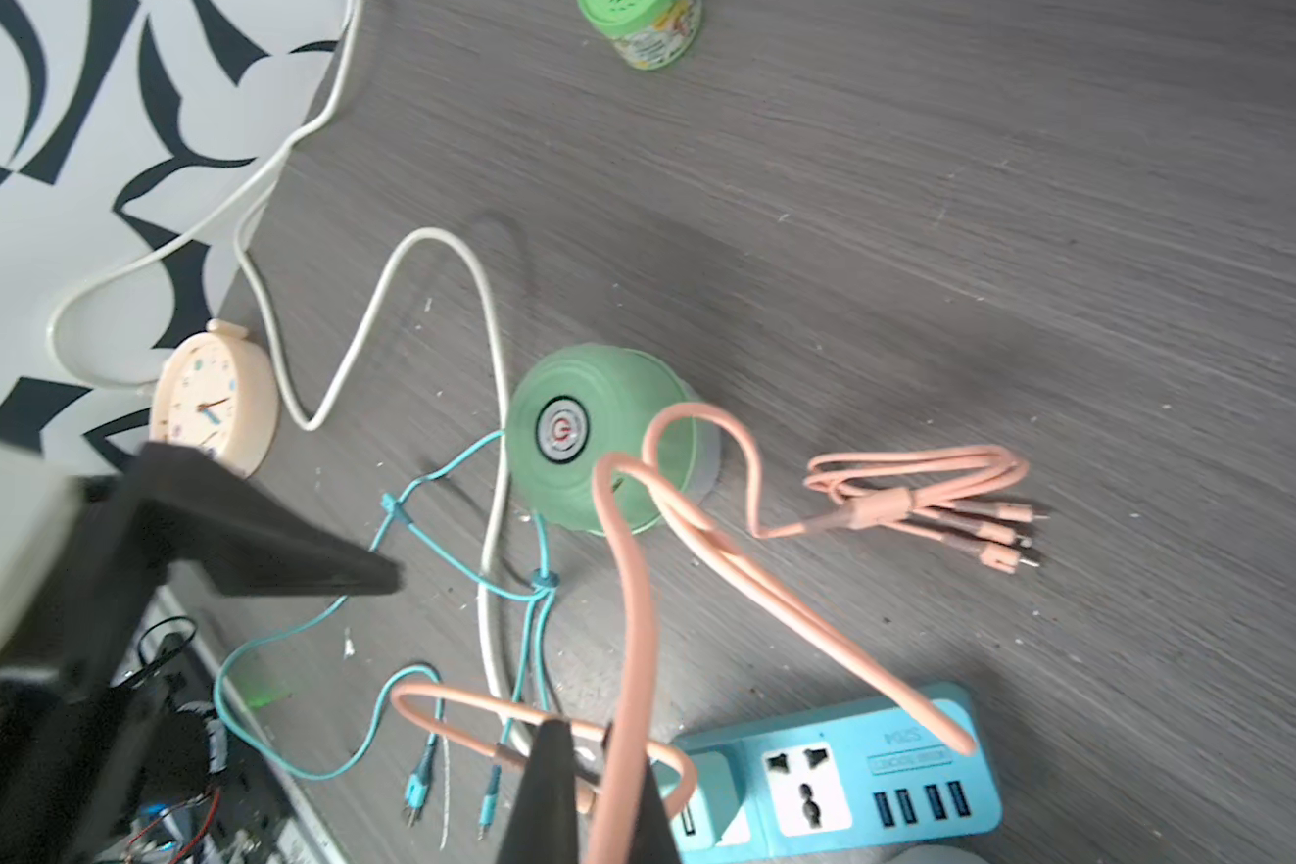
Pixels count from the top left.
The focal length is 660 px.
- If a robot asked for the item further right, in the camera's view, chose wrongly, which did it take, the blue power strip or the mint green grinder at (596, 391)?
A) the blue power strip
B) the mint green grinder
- B) the mint green grinder
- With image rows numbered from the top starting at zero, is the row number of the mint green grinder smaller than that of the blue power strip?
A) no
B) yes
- B) yes
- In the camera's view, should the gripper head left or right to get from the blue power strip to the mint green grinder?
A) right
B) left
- B) left
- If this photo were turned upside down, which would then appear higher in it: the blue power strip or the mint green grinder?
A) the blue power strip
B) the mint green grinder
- A) the blue power strip
